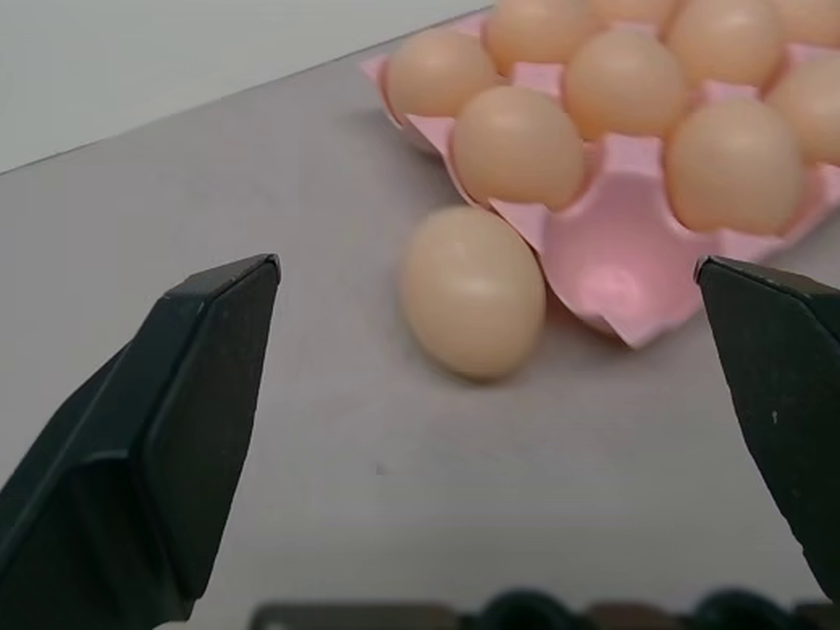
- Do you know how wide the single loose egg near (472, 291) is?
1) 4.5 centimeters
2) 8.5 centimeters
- 1
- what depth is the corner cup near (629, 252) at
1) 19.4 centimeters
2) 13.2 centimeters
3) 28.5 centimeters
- 1
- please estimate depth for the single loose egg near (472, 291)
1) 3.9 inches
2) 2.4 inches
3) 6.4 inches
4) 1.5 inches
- 3
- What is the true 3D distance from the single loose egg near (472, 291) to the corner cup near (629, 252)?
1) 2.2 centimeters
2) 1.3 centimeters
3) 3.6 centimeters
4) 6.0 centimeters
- 4
